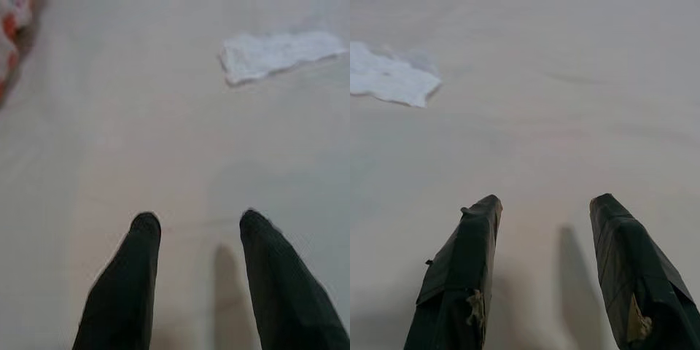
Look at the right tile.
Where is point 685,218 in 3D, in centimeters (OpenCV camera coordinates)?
(7.8, 2.1, 14.7)

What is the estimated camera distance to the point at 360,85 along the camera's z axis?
0.693 ft

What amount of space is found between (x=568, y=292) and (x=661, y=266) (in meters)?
0.06

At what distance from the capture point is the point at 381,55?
0.781 ft

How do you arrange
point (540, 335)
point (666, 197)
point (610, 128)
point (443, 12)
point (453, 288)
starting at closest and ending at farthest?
1. point (453, 288)
2. point (540, 335)
3. point (666, 197)
4. point (610, 128)
5. point (443, 12)

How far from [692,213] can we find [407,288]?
13.7cm

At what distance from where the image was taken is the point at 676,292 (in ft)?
0.22

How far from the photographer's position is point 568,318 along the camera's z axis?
0.377 feet

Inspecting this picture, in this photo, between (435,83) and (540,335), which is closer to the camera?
(540,335)

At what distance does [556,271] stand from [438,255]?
2.56 inches

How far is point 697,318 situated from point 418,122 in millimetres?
176

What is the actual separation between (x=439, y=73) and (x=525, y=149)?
10.4 cm

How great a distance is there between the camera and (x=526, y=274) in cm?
12.5

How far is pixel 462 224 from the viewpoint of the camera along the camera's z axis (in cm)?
7.9

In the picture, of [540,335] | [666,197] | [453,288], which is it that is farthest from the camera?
[666,197]

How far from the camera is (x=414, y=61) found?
235mm

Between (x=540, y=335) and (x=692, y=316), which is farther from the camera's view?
(x=540, y=335)

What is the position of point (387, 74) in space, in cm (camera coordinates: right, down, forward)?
(-10.5, -7.6, 22.1)

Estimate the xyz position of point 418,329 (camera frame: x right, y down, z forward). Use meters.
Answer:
(-0.021, 0.031, 0.059)

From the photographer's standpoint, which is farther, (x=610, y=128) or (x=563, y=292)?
(x=610, y=128)

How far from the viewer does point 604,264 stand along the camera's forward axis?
91mm

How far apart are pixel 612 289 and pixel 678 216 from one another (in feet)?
0.28

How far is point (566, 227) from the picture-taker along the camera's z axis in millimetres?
140
